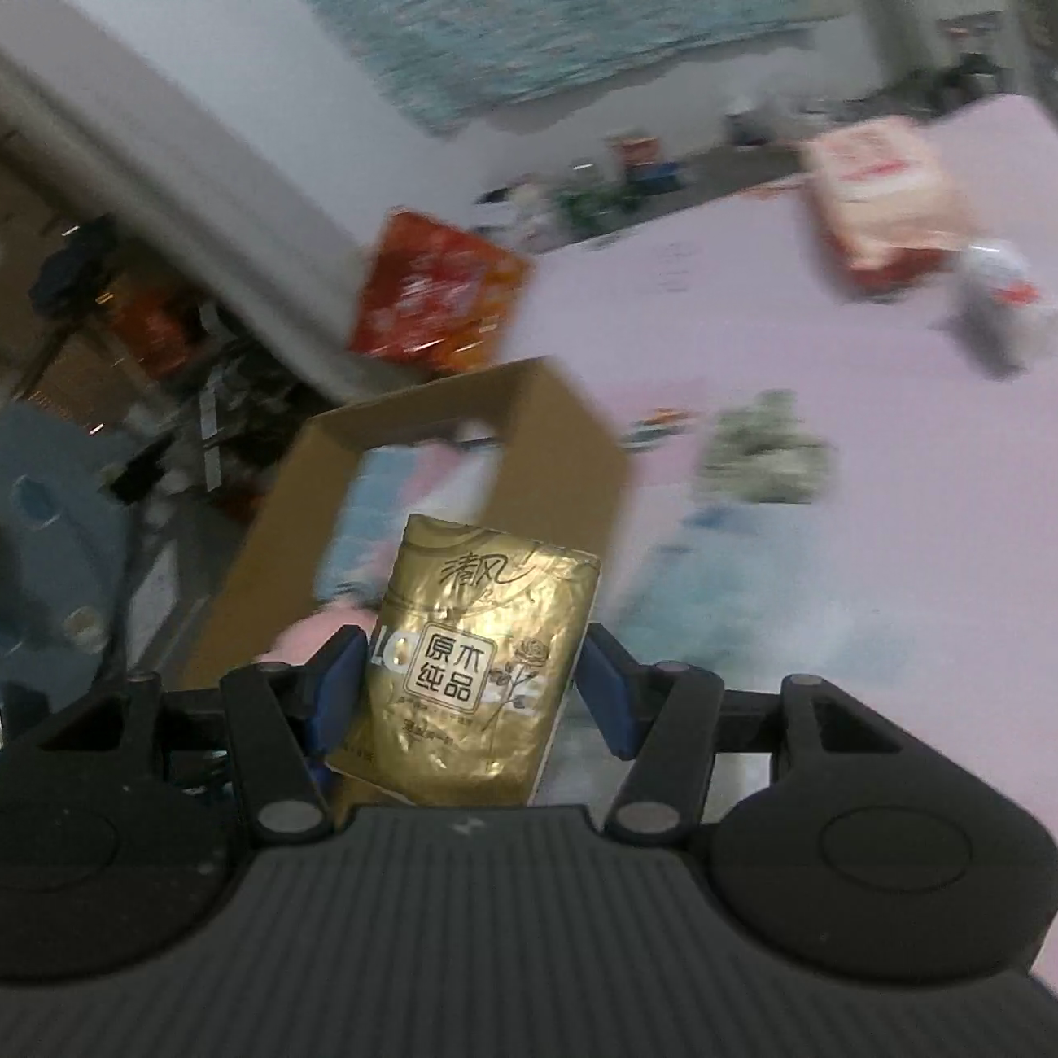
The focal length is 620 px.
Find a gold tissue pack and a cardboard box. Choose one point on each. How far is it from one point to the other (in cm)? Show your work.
Gold tissue pack: at (485, 652), depth ≈ 11.4 cm
Cardboard box: at (542, 424), depth ≈ 33.2 cm
Offset in the image plane ≈ 7.9 cm
Depth offset = 33.2 − 11.4 = 21.8 cm
Distance = √(offset in the image plane² + depth offset²) = √(7.9² + 21.8²) = 23.2 cm
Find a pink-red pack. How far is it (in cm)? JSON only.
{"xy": [884, 204], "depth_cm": 31.2}
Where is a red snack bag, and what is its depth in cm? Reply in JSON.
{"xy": [436, 294], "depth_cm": 151.4}
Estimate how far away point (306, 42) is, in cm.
136.7
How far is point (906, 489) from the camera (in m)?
0.274
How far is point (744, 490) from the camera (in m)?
0.329
